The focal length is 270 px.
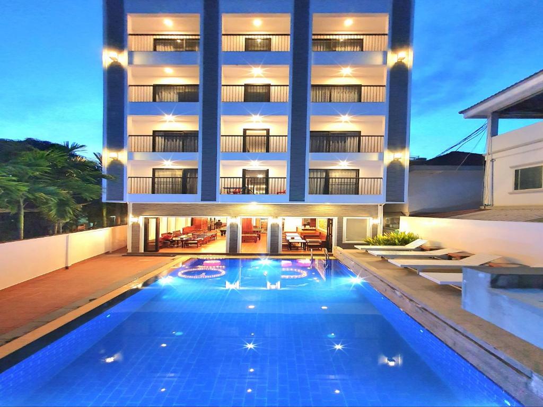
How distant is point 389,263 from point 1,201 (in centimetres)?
1441

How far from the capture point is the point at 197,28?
15555 millimetres

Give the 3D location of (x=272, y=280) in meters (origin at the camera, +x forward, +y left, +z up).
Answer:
(10.83, -0.05, -3.04)

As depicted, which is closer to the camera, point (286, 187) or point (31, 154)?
point (31, 154)

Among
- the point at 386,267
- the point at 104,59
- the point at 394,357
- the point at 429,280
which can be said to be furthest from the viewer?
the point at 104,59

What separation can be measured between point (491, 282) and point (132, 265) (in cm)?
1276

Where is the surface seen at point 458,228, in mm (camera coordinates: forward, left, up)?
(11789, -8091, -1087)

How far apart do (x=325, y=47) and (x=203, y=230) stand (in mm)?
16172

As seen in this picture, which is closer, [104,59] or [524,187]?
[524,187]

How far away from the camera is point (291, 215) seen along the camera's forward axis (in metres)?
15.6

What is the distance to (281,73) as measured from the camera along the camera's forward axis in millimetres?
15172

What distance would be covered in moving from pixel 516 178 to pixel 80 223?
21590mm

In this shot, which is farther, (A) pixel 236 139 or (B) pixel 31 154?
(A) pixel 236 139

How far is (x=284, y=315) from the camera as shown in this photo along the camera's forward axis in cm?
757

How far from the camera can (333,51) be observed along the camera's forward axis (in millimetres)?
15438

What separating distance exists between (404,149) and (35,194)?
16.4 metres

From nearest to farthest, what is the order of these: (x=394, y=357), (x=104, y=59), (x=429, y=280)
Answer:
(x=394, y=357), (x=429, y=280), (x=104, y=59)

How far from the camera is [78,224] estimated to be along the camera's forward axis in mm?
14906

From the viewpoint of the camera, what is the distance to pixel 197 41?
620 inches

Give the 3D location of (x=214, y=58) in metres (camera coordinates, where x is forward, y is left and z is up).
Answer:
(14.65, 3.06, 7.78)

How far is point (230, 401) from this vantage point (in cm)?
437

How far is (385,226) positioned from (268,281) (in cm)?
916

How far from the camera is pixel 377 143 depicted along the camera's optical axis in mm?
15391
